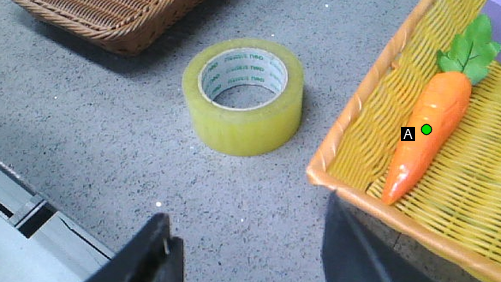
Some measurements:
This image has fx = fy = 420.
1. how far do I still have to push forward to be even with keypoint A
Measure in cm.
22.2
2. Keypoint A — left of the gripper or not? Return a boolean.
False
